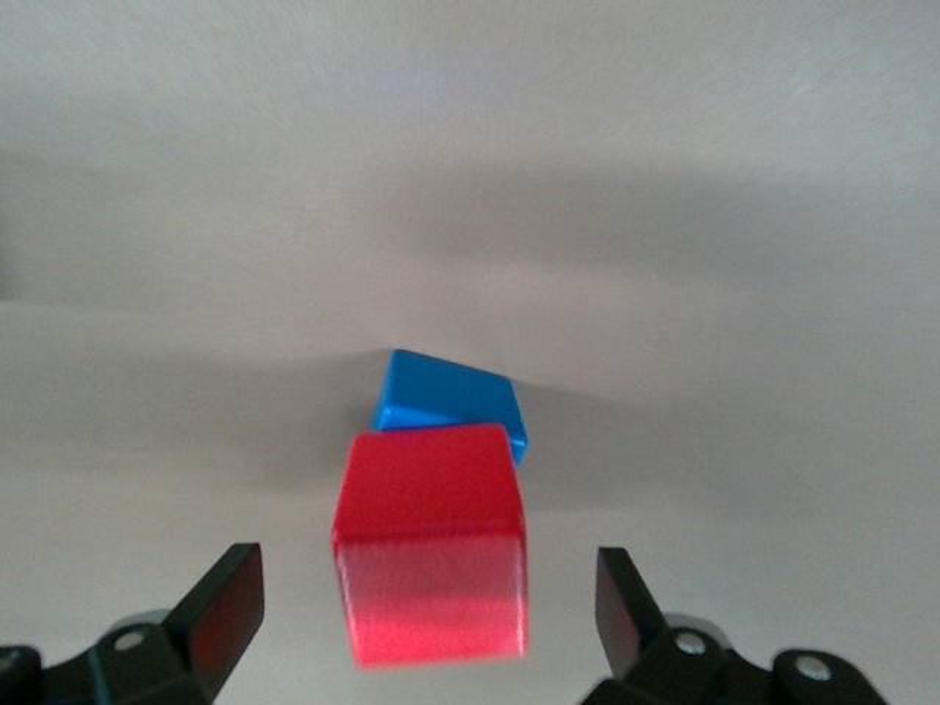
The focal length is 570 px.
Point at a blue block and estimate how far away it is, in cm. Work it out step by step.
Position in the image: (444, 394)
Opposite edges: (382, 387), (523, 424)
Size in pixels = √((523 - 382)² + (424 - 387)²) = 146 px
True size ≈ 5.0 cm
Distance = focal length × true size / size in pixels = 570 × 5.0 / 146 = 19.5 cm
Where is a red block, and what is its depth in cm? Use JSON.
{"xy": [431, 558], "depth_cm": 14.4}
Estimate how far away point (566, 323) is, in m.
0.222
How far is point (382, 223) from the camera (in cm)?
20.4
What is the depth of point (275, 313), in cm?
21.4
